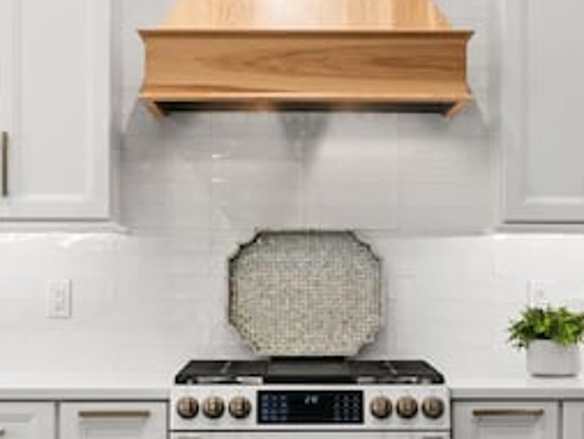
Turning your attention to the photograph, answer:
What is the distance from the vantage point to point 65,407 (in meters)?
3.54

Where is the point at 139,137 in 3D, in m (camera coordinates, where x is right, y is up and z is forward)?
(-0.52, 0.28, 4.19)

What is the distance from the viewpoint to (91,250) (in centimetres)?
421

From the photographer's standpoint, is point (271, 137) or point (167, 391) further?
point (271, 137)

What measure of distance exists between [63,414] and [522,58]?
176 centimetres

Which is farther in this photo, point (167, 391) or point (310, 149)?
point (310, 149)

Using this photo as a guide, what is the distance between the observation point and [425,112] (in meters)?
4.09

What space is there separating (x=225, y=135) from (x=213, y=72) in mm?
642

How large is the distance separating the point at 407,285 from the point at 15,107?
4.71ft

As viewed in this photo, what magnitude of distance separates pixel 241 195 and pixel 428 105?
0.75m

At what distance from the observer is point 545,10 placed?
378cm

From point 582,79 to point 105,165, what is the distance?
1505 millimetres

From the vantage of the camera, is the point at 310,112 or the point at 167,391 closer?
the point at 167,391

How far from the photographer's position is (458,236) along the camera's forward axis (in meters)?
4.18

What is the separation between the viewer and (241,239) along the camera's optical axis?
4193 mm

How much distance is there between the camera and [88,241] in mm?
4214

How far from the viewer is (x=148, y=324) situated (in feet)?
13.7

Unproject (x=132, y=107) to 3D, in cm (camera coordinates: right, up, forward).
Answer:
(-55, 38, 420)

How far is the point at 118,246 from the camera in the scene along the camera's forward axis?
13.8 feet

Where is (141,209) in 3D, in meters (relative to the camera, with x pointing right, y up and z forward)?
(-0.52, 0.04, 4.20)

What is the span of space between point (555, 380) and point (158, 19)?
5.88 ft
